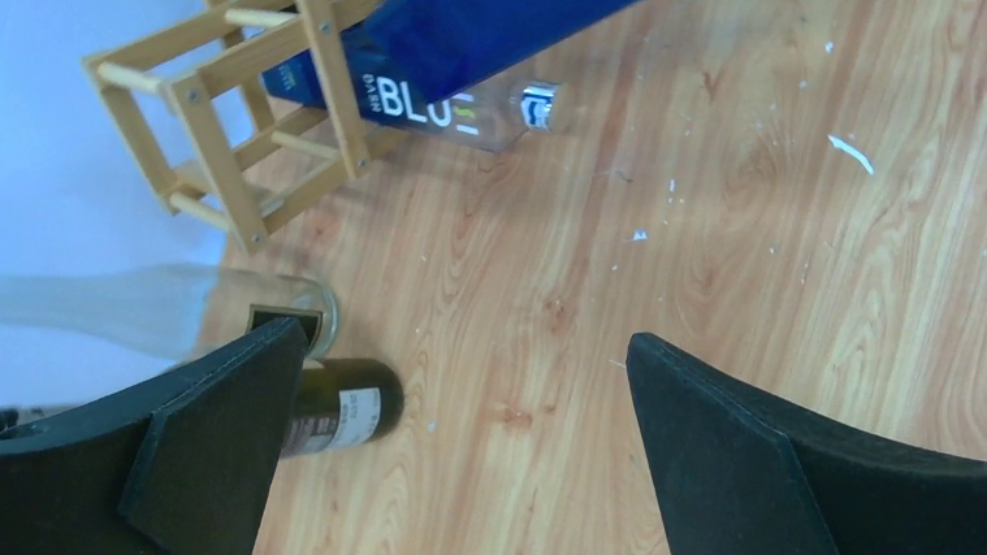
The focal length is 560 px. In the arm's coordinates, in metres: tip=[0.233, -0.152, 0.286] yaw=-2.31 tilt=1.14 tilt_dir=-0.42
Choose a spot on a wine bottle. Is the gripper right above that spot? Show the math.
Wine bottle: at (347, 411)
Spot straight below the gripper: (701, 355)
Offset right in the image ≈ -0.241 m
Offset up in the image ≈ -0.046 m
Image right, in the arm's axes = (cos(yaw), sin(yaw)) = (cos(-2.31), sin(-2.31)) = (-0.674, -0.739)
Image up, in the arm's axes = (-sin(yaw), cos(yaw)) = (0.739, -0.674)
Move = offset right × image right + offset up × image up = -0.241 × (-0.674, -0.739) + (-0.046) × (0.739, -0.674) = (0.128, 0.209) m
Target = tip + move = (0.233, -0.152) + (0.128, 0.209) = (0.361, 0.057) m
Length of the move = √(0.128² + 0.209²) = 0.245 m
Lined up (within 0.02 m)? 0.245 ≥ 0.02, so no
